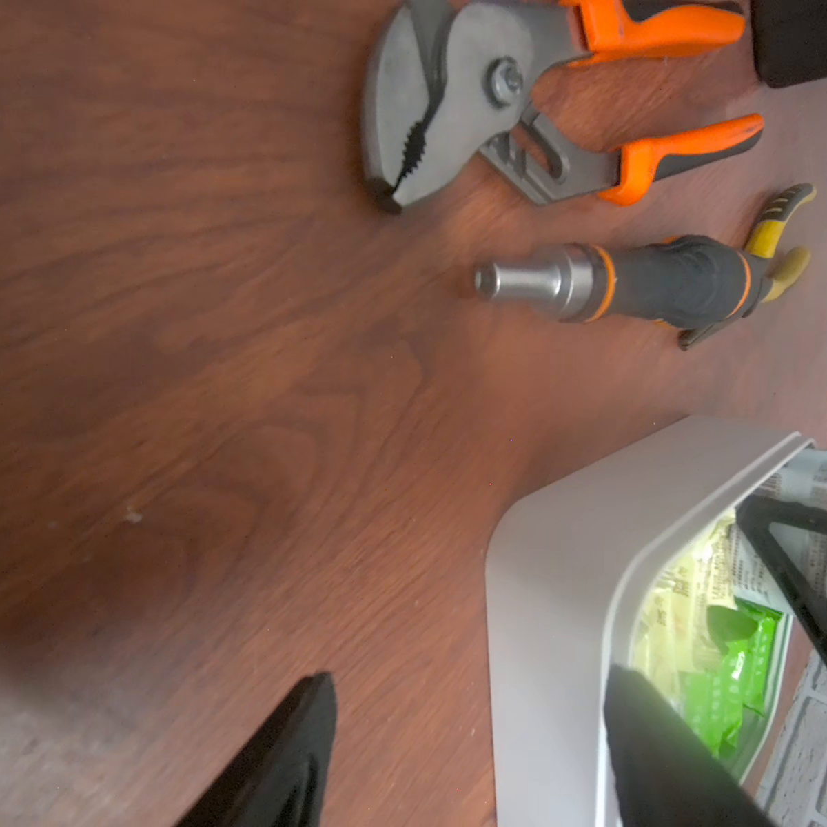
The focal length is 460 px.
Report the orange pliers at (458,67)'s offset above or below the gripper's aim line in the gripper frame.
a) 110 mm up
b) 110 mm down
a)
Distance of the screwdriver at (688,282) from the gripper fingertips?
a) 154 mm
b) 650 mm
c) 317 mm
a)
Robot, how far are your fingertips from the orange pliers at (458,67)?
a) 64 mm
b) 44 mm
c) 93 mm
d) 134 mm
d)
